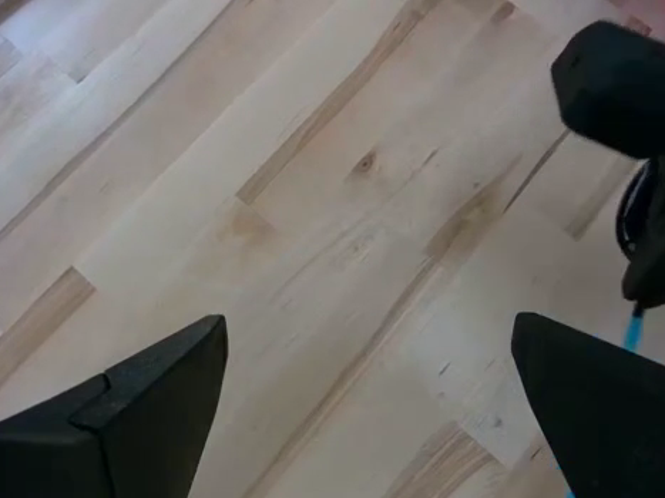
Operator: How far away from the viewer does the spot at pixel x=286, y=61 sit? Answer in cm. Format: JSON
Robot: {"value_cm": 30.2}
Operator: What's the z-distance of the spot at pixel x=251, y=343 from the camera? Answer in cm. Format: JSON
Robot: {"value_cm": 26.1}
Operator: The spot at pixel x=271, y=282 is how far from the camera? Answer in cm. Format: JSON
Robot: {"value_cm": 26.9}
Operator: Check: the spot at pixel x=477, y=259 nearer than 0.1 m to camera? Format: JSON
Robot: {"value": false}
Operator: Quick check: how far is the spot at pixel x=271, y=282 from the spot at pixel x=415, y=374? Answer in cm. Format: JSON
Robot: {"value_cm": 9.7}
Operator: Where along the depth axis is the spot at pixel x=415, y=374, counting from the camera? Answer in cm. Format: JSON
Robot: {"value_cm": 25.7}
